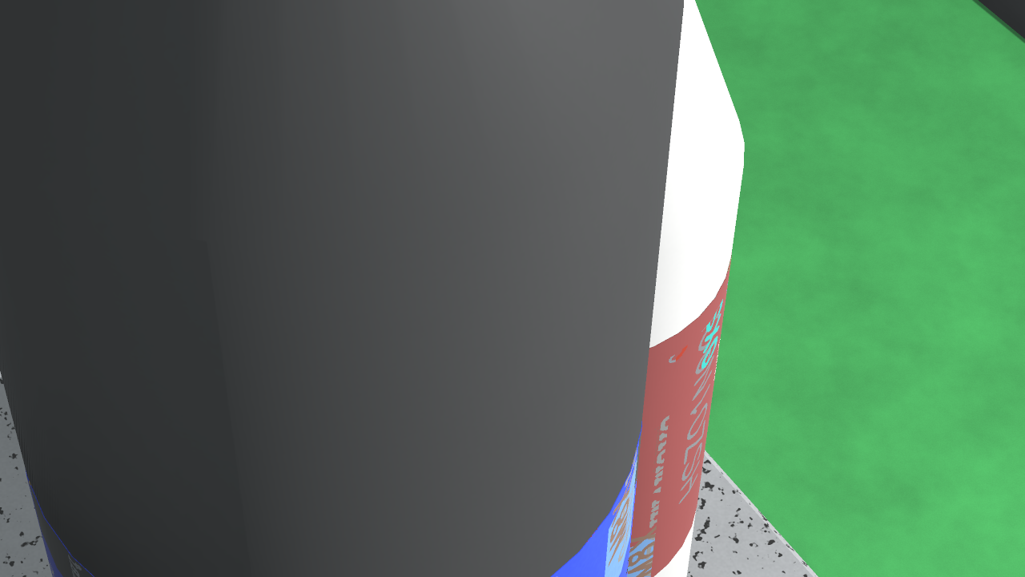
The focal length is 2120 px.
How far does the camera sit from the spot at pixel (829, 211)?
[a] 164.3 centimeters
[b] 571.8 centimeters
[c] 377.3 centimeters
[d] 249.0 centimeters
[a]
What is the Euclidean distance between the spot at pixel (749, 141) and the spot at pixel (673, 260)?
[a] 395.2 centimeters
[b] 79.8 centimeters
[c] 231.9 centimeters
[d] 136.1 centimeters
[d]
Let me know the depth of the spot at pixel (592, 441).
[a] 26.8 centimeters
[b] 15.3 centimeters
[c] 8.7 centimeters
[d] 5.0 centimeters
[a]
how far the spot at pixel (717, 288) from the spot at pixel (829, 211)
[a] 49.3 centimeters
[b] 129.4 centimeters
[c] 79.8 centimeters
[b]
